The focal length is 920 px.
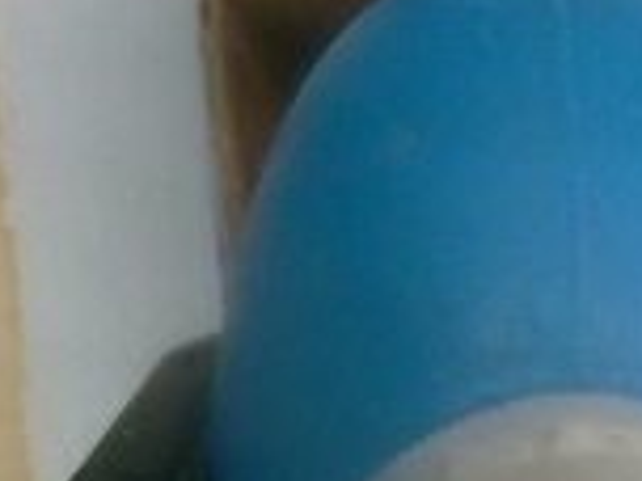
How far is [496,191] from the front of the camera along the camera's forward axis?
0.075 m

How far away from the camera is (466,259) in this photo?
2.86 inches

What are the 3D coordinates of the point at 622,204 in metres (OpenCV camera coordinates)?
(0.025, -0.003, 0.074)

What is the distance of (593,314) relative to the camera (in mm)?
70

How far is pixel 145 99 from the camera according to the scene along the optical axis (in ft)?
1.252

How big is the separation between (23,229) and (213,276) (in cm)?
8.1

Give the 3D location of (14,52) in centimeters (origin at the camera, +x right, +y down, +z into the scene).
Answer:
(-12.1, -7.4, 38.9)

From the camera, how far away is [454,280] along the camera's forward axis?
2.84 inches

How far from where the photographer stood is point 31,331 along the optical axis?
39.4 cm

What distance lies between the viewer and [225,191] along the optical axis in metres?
0.211

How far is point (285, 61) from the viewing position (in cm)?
26.2

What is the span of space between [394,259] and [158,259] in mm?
317

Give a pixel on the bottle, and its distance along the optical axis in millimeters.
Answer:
(542, 251), 72 millimeters
